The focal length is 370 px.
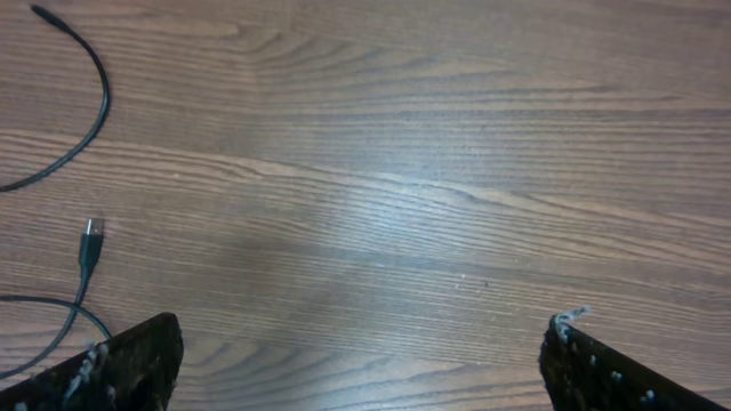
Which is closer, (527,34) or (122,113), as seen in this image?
(122,113)

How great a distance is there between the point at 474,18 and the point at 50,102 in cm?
39.5

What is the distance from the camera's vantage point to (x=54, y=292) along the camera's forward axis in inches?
12.23

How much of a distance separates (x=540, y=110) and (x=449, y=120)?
0.093 meters

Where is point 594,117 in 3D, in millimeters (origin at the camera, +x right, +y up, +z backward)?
(226, 89, -365)

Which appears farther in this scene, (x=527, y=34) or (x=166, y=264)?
(x=527, y=34)

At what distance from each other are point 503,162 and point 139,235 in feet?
1.100

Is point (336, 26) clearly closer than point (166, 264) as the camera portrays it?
No

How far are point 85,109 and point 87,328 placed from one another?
0.190 meters

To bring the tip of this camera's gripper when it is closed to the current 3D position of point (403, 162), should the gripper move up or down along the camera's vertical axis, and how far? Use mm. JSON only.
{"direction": "up", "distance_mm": 74}

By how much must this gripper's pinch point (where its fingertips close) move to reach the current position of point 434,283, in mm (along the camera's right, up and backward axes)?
(63, -37, -245)

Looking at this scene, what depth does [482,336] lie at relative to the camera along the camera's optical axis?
0.340 meters

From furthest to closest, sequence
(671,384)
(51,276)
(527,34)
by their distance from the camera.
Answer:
(527,34) → (51,276) → (671,384)

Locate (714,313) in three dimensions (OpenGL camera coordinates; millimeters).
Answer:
(342, -105, -362)

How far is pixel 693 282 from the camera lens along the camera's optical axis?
362 mm

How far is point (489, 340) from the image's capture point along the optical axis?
34.1 cm

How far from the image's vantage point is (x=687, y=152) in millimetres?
371

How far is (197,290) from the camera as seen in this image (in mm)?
321

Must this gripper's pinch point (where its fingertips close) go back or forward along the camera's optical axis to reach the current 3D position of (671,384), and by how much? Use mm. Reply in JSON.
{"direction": "back", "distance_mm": 32}

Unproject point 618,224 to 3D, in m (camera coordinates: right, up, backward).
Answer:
(0.246, -0.018, -0.360)

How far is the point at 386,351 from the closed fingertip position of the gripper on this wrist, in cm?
25.6

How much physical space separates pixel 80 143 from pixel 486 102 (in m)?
0.368

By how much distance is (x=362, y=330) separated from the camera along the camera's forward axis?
1.087ft

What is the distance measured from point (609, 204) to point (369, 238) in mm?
238

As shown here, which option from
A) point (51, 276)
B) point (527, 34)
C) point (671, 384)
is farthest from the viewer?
point (527, 34)

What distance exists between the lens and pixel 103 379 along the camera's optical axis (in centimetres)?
6.8

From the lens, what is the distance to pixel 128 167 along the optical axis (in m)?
0.323
